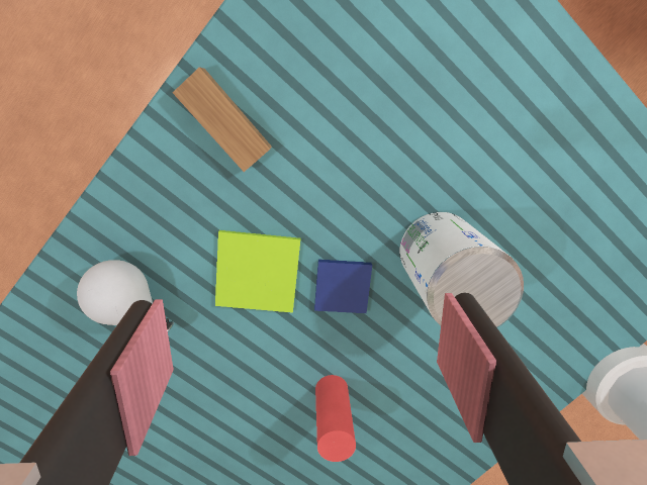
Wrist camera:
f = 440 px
[request] From the camera, how far is the tile located at (256, 271)? Measure in centimeters. Reply in plain English.
[reply] Roughly 42.8 cm.
[request] Quick sanity check: the cylinder located at (334, 419) more than 18 cm out from the camera? (Y/N)
[reply] Y
[request] What's the camera depth reading for the can located at (460, 266)? Measure in centimeters. Reply in plain English.
[reply] Its depth is about 32.1 cm.
